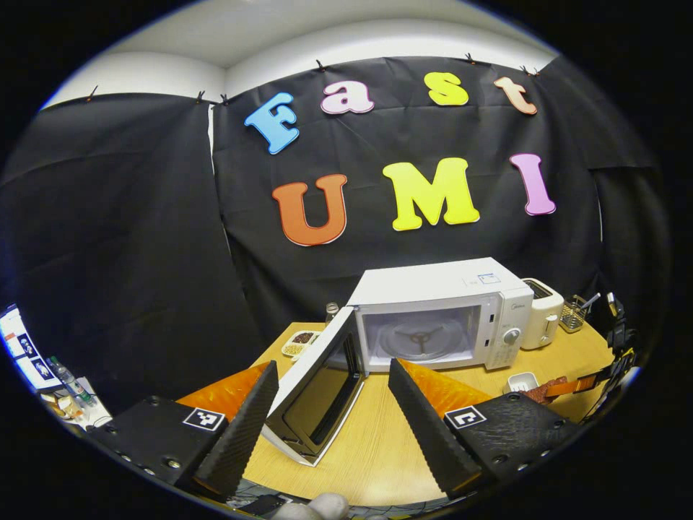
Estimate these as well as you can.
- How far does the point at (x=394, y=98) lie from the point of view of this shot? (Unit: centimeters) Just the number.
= 71
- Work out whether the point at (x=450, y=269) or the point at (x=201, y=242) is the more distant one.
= point at (x=201, y=242)
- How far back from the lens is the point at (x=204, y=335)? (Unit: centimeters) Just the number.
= 76
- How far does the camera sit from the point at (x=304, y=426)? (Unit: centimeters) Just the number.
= 25
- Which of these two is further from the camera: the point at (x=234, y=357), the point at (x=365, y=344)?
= point at (x=234, y=357)
